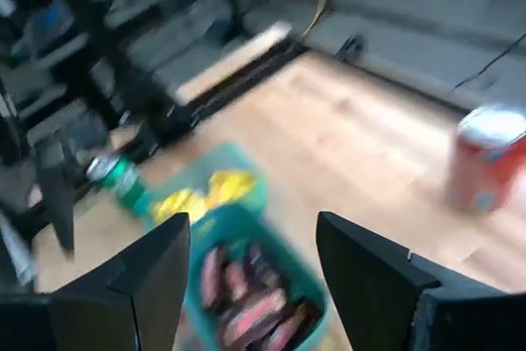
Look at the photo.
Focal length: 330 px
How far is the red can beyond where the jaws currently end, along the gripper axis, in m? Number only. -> 0.218
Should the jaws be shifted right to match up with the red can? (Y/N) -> Y
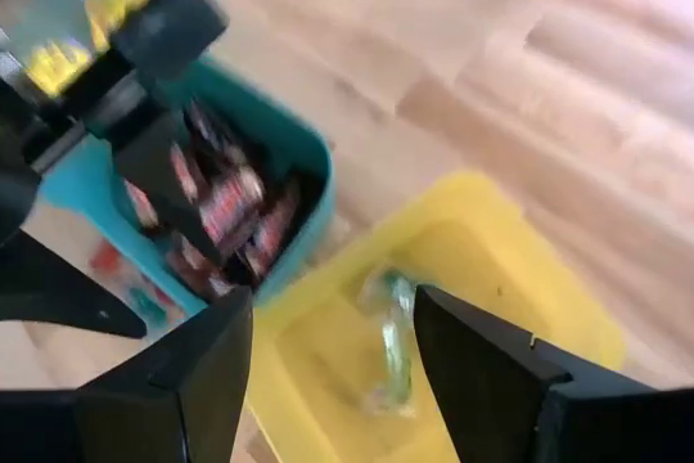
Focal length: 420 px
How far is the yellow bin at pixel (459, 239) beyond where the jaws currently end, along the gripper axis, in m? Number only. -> 0.174
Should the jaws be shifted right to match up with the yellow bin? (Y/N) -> Y
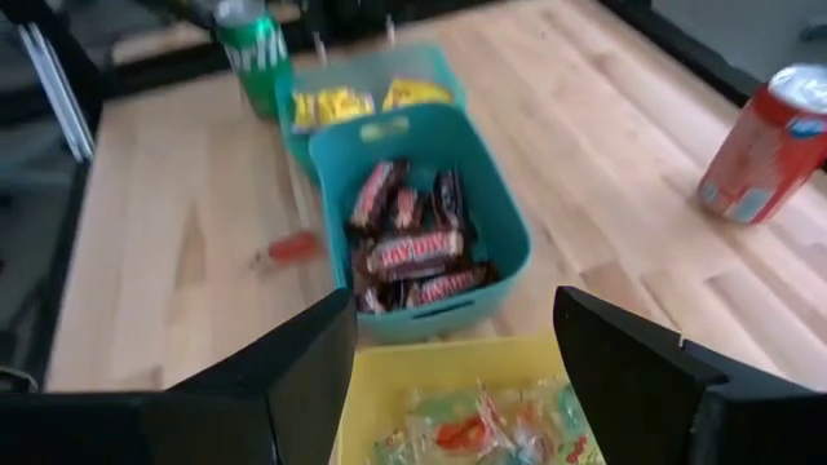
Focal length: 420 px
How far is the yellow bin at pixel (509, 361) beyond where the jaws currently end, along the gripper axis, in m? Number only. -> 0.138
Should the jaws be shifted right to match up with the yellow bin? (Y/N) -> Y
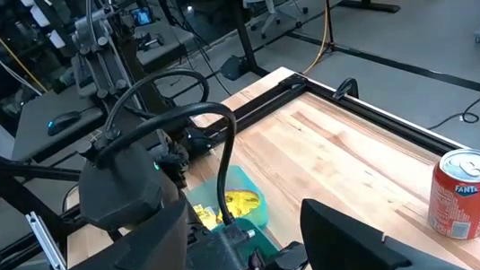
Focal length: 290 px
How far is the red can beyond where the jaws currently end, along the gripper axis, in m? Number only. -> 0.213
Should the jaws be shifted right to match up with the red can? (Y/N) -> Y
